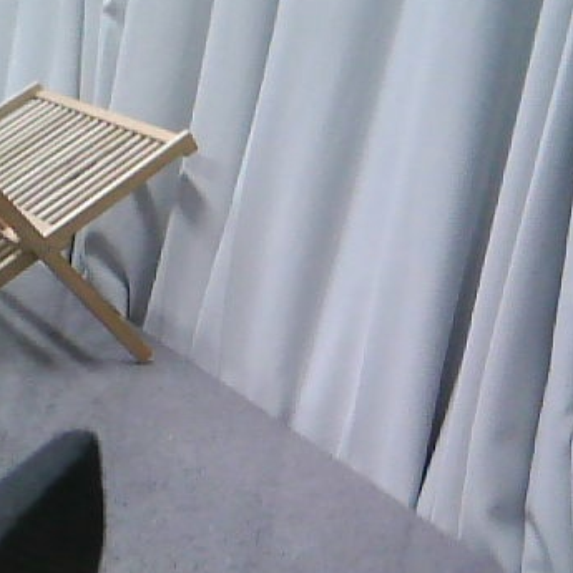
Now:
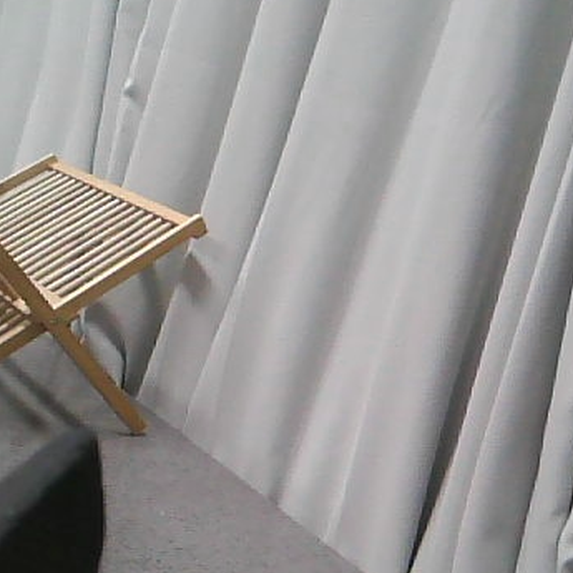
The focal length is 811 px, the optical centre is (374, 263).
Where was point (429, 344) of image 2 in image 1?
[431, 247]
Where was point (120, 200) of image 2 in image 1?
[107, 123]
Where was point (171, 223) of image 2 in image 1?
[160, 141]
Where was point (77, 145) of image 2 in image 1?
[62, 72]
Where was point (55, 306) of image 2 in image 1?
[45, 233]
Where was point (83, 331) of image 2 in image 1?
[85, 264]
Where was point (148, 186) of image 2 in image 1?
[135, 108]
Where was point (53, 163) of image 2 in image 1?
[39, 91]
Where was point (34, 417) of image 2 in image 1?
[36, 349]
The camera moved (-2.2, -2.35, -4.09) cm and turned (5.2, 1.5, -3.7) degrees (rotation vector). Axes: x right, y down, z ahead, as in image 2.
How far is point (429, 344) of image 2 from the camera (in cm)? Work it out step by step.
Same point in image 1: (431, 247)
Lens distortion: small
Corrected for the turn = (431, 247) rotated by (-5.2, -1.5, 3.7) degrees = (408, 324)
Shift in x = 408 − 429 = -21 px
Pixels from centre = 408 − 374 = 34 px
Depth = (focal length × move right − pixels from centre × move ahead) / shift = (811 × (-2.2) − 34 × (-4.09)) / (-21) = (-1784.2 − (-139.06)) / (-21) = -1645.14 / (-21) = 78.3 cm
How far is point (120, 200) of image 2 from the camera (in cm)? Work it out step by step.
Same point in image 1: (107, 123)
Lens distortion: small
Corrected for the turn = (107, 123) rotated by (-5.2, -1.5, 3.7) degrees = (94, 179)
Shift in x = 94 − 120 = -26 px
Pixels from centre = 94 − 374 = -280 px
Depth = (focal length × move right − pixels from centre × move ahead) / shift = (811 × (-2.2) − (-280) × (-4.09)) / (-26) = (-1784.2 − 1145.2) / (-26) = -2929.4 / (-26) = 112.7 cm
